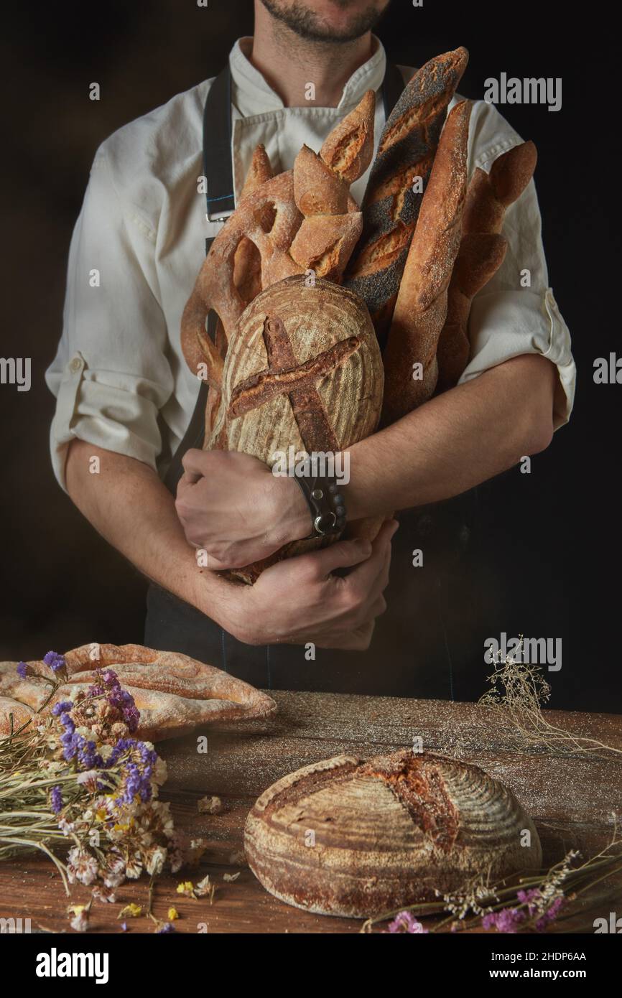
### At what distance from the camera does the point at [10, 152] appear? I need it in meters.
1.98 m.

### From this vantage point, how far off is the rolled up sleeve at [109, 332]? I need it in meters.
1.73 m.

### Along the viewing direction, how far away is the dark apron? I need it in meters.
1.84 m.

### How far apart are the round sourdough loaf at [297, 381] and the dark apron at [409, 587] in real space, point to point? I need it in meters.
0.53 m.

### Depth to the round sourdough loaf at [297, 381], please. I need it in meters.
1.37 m.

### Guess how far the flour-dusted crust at [384, 832] is from the lens. I need it in meters.
1.20 m.

### Is the scored baguette crust at [427, 274] set back farther from the camera than the point at [61, 36]? Answer yes or no.
No.

### Distance between the scored baguette crust at [427, 274] and the flour-dusted crust at [384, 832] please
I need it in meters.
0.51 m.

